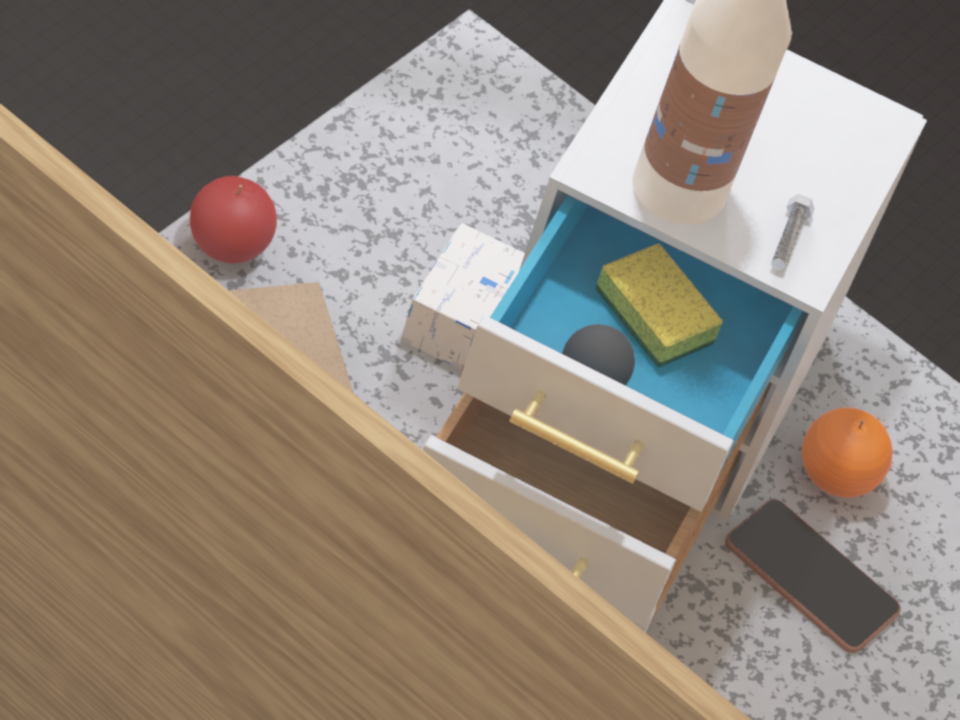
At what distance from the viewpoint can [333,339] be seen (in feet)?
8.714

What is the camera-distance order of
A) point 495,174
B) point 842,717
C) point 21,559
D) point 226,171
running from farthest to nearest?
point 226,171 > point 495,174 > point 842,717 > point 21,559

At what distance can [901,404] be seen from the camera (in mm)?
2769

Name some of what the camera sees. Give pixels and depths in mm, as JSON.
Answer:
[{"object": "phone", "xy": [813, 575], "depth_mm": 2625}, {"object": "sponge", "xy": [658, 305], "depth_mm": 2481}]

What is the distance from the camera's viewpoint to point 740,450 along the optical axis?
2.582 meters

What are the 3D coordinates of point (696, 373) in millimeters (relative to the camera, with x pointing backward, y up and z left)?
(-2486, -11, -170)

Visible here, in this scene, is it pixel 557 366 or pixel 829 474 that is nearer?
pixel 557 366

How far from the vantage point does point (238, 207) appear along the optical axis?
266.7cm

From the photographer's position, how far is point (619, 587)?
2.422 meters

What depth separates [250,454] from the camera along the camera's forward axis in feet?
6.723

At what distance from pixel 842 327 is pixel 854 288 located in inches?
50.10

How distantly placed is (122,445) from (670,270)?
0.545 metres

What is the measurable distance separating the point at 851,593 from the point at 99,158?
160.5 centimetres

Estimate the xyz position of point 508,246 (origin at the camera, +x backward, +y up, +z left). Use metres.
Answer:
(-2.714, 0.097, -0.024)

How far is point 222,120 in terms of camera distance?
4.031m

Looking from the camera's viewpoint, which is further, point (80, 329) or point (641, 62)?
point (641, 62)

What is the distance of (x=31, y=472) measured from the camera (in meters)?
2.255

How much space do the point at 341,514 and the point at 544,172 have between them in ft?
2.920
